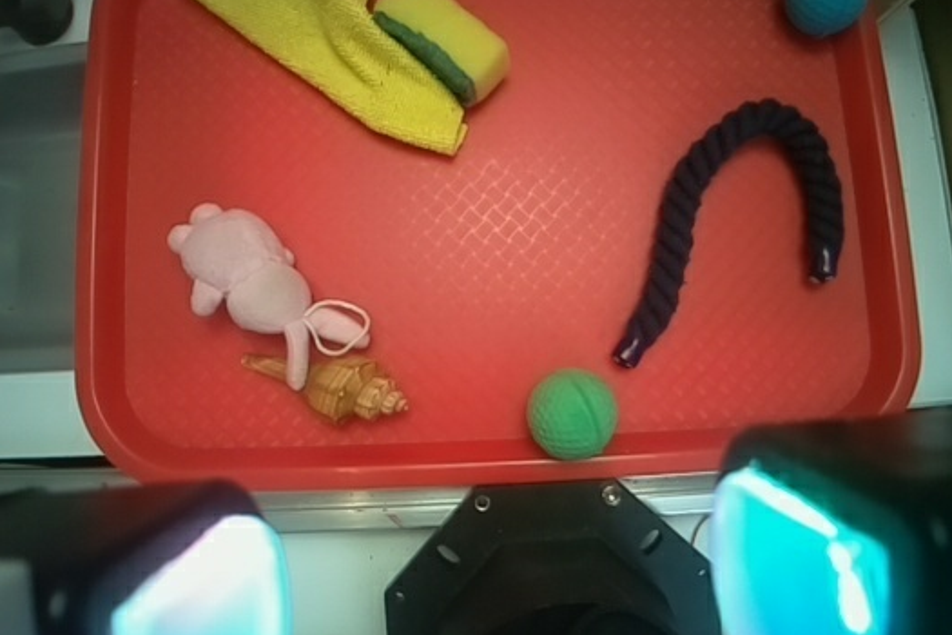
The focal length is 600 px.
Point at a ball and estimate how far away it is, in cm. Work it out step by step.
Location: (572, 412)
Edges: (526, 414), (617, 414)
Size in the image = 617 - 526 = 91 px
Physical size ≈ 4.1 cm
Depth = focal length × physical size / size in the image = 600 × 4.1 / 91 = 27.0 cm
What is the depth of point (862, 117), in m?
0.304
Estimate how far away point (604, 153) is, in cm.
30.4
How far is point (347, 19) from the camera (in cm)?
28.8
